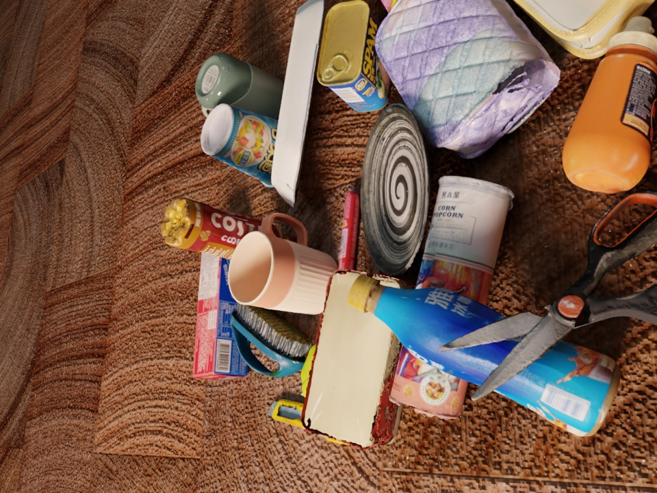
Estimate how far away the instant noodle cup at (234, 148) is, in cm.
85.0
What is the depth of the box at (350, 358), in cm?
63.2
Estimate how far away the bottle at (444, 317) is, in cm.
51.0
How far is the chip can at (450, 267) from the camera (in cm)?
58.7
